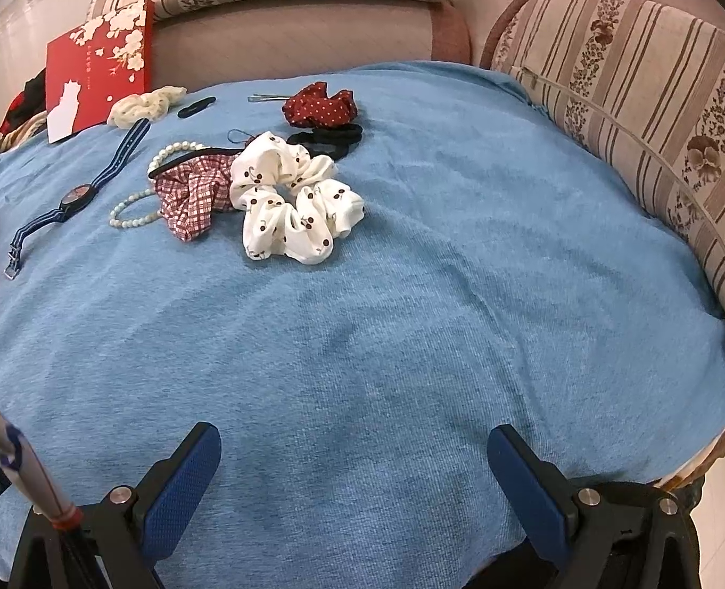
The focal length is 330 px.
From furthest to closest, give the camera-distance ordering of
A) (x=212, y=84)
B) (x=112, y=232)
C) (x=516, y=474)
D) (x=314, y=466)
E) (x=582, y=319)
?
(x=212, y=84)
(x=112, y=232)
(x=582, y=319)
(x=314, y=466)
(x=516, y=474)

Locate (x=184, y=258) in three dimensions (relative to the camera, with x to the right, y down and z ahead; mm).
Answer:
(-111, -25, 184)

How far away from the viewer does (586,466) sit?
11.7 cm

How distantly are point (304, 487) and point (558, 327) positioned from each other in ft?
0.503

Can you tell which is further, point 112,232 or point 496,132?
point 496,132

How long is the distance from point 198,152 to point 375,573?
25.8 centimetres

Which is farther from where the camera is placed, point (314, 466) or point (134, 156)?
point (134, 156)

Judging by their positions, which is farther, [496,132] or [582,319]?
[496,132]

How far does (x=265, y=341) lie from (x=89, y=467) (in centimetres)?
11.5

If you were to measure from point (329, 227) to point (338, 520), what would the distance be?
14.4 cm

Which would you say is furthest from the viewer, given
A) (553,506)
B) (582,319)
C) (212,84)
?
(212,84)

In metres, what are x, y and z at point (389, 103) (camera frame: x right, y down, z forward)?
(0.035, -0.243, 0.363)

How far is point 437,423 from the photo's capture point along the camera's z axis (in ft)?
0.427

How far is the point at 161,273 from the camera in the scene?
0.576ft

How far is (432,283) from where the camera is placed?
0.584 feet

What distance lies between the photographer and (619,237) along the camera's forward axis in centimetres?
22.6

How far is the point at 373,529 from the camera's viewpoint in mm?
103

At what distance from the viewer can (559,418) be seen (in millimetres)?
130

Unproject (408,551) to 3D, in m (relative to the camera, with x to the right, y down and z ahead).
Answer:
(0.019, 0.099, 0.098)

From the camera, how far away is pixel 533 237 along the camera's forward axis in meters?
0.203

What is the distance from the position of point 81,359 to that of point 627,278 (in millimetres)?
367

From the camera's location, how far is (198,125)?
1.031 feet

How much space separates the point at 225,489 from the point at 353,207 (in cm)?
15.7
